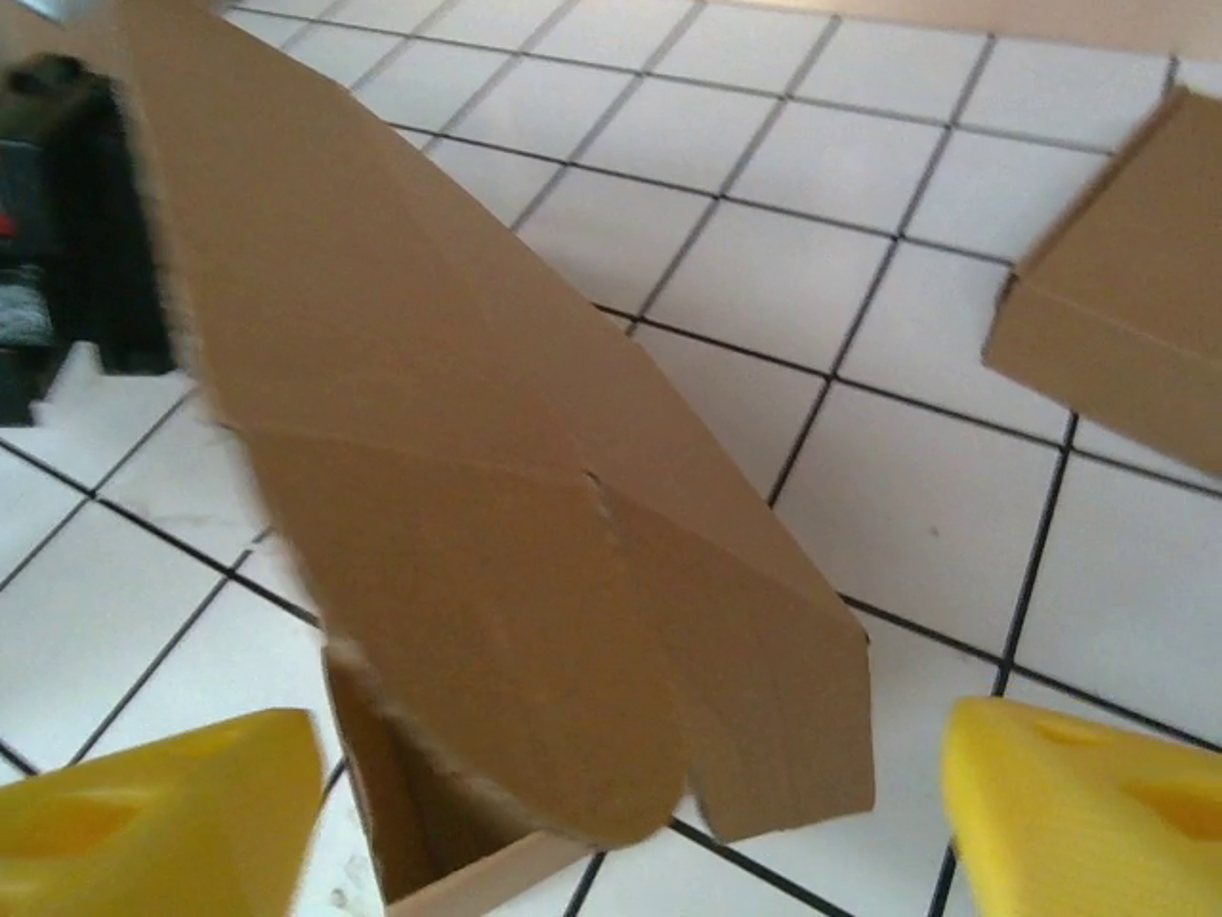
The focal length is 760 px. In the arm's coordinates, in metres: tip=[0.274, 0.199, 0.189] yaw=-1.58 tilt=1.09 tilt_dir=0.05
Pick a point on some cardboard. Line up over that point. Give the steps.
Cardboard: at (1110, 314)
Going straight down, the gripper lands at: (699, 903)
Offset right in the image ~ 0.170 m
Offset up in the image ~ 0.181 m
Image right, in the arm's axes = (cos(yaw), sin(yaw)) = (cos(-1.58), sin(-1.58)) = (-0.009, -1.000)
Image up, in the arm's axes = (-sin(yaw), cos(yaw)) = (1.000, -0.009)
Move = offset right * image right + offset up * image up = 0.170 * (-0.009, -1.000) + 0.181 * (1.000, -0.009) = (0.179, -0.172) m
New position = tip + move = (0.274, 0.199) + (0.179, -0.172) = (0.453, 0.027) m
Length of the move = sqrt(0.179**2 + (-0.172)**2) = 0.248 m
Lined up already (within 0.02 m)? 0.248 >= 0.02, so no
